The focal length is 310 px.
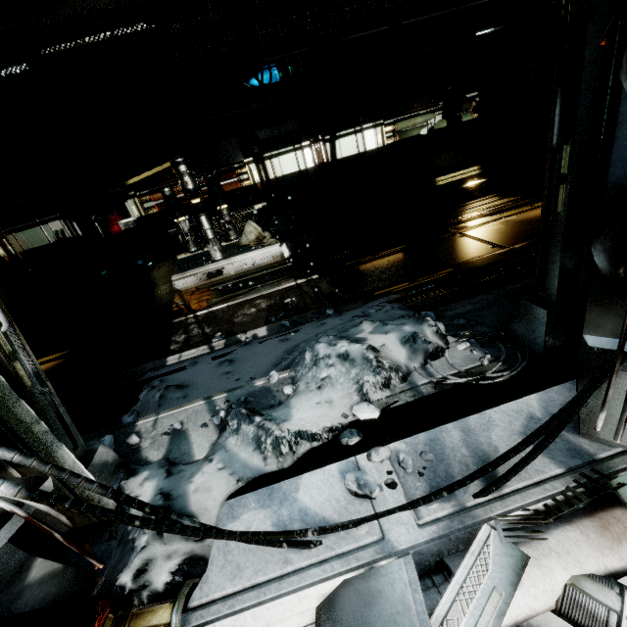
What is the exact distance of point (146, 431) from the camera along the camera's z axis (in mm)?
2887

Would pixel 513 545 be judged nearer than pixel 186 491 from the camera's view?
Yes

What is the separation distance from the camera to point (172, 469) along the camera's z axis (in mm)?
2369

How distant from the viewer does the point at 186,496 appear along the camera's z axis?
6.81 feet

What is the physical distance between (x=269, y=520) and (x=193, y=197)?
7.37 meters

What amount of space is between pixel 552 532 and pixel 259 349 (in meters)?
3.59

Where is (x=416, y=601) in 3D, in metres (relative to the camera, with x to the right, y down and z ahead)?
(0.44, 1.22, 1.33)

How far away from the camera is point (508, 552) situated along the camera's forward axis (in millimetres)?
1435

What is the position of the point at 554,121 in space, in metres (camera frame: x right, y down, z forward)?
(1.45, -1.16, 1.89)

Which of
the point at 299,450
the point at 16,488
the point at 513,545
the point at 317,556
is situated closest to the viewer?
the point at 16,488

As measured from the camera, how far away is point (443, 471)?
1.88 m

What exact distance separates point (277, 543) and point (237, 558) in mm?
284

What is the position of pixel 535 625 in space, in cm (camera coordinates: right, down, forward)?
(101, 141, 142)

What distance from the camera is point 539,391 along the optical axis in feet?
7.21

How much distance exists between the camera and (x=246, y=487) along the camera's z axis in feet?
6.96

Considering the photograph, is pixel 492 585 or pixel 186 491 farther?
pixel 186 491

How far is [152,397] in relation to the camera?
4.00 metres

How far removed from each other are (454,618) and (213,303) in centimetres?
634

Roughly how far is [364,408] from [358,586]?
1.07m

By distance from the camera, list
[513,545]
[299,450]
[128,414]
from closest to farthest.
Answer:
[513,545], [299,450], [128,414]

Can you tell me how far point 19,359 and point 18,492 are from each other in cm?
97

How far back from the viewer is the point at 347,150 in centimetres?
907

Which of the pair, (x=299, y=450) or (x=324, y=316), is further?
(x=324, y=316)
